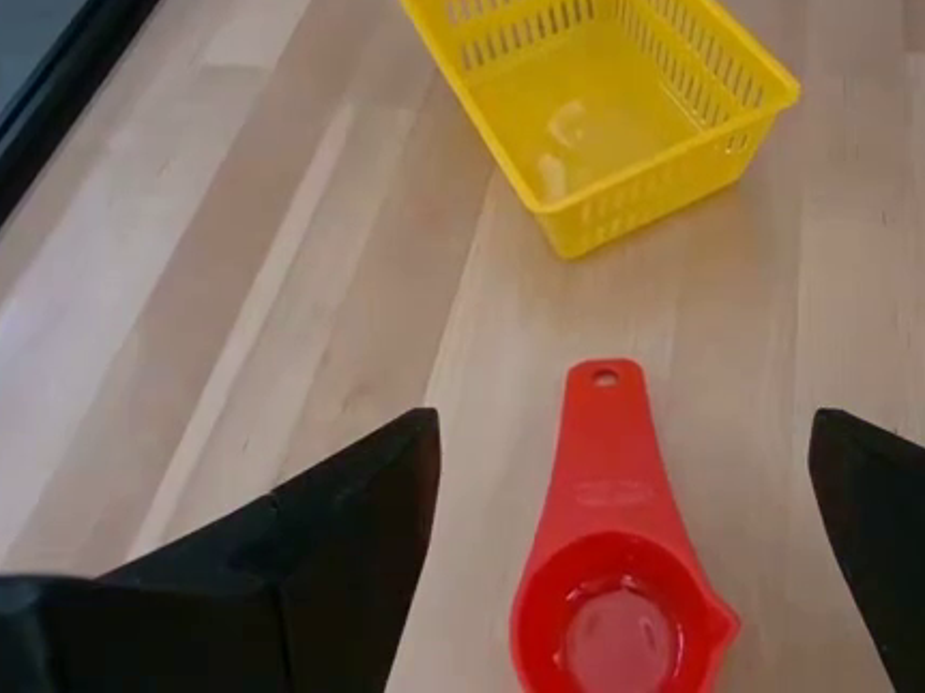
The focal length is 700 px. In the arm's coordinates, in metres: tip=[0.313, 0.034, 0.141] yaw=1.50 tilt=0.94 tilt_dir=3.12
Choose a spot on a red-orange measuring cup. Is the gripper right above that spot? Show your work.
Red-orange measuring cup: at (604, 563)
Spot straight below the gripper: (623, 611)
Offset right in the picture ~ -0.005 m
Offset up in the picture ~ 0.013 m
Picture right, in the arm's axes = (cos(yaw), sin(yaw)) = (cos(1.50), sin(1.50)) = (0.071, 0.997)
Picture up, in the arm's axes = (-sin(yaw), cos(yaw)) = (-0.997, 0.071)
Move = offset right * picture right + offset up * picture up = -0.005 * (0.071, 0.997) + 0.013 * (-0.997, 0.071) = (-0.013, -0.004) m
Goal = tip + move = (0.313, 0.034) + (-0.013, -0.004) = (0.300, 0.030) m
Distance to move = sqrt((-0.013)**2 + (-0.004)**2) = 0.014 m
Lined up (within 0.02 m)? 0.014 < 0.02, so yes
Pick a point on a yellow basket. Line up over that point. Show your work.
Yellow basket: at (595, 80)
Spot straight below the gripper: (623, 611)
Offset right in the picture ~ -0.001 m
Offset up in the picture ~ 0.248 m
Picture right, in the arm's axes = (cos(yaw), sin(yaw)) = (cos(1.50), sin(1.50)) = (0.071, 0.997)
Picture up, in the arm's axes = (-sin(yaw), cos(yaw)) = (-0.997, 0.071)
Move = offset right * picture right + offset up * picture up = -0.001 * (0.071, 0.997) + 0.248 * (-0.997, 0.071) = (-0.247, 0.017) m
Goal = tip + move = (0.313, 0.034) + (-0.247, 0.017) = (0.066, 0.051) m
Distance to move = sqrt((-0.247)**2 + 0.017**2) = 0.248 m
Lined up before moving (within 0.02 m)? 0.248 >= 0.02, so no
